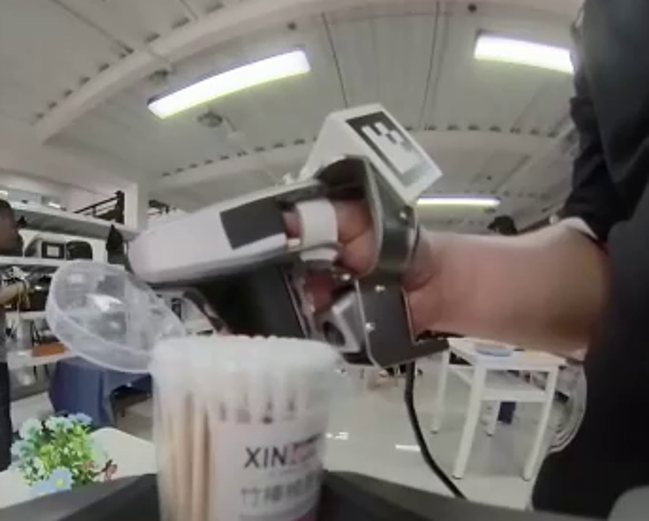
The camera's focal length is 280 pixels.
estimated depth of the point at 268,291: 0.153m
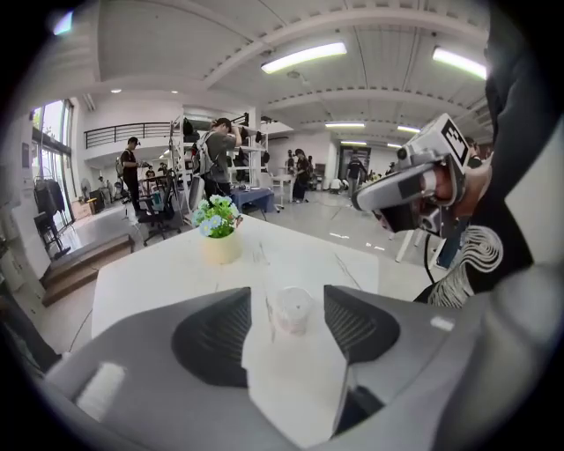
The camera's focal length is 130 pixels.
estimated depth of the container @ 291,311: 0.174m
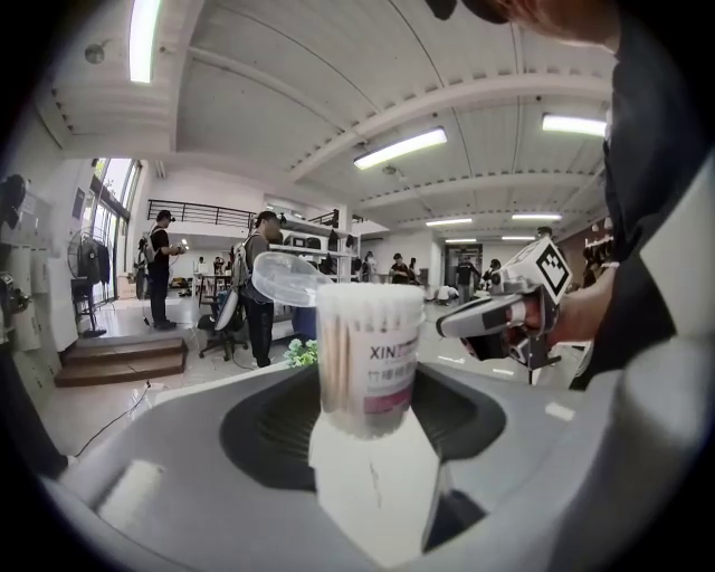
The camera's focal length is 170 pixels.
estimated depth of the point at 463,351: 2.192m
